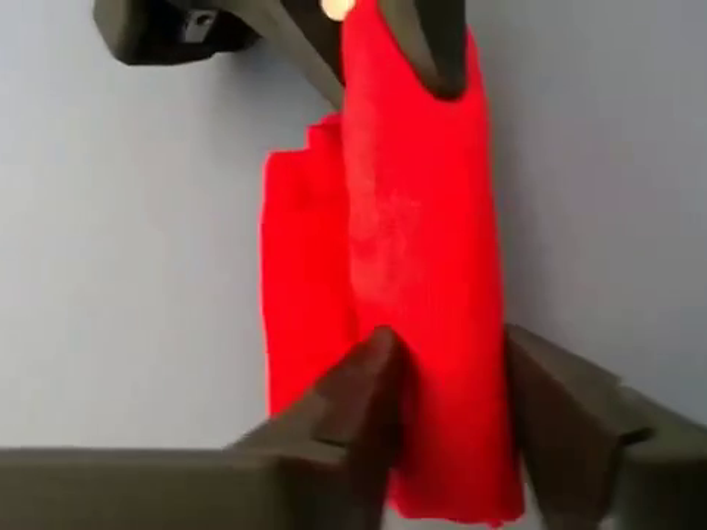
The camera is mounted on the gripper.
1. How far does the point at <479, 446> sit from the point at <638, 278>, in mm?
Looks like 65 millimetres.
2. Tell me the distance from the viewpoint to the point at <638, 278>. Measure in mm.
Approximately 117 millimetres.
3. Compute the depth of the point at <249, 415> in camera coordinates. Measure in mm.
155 millimetres or so.
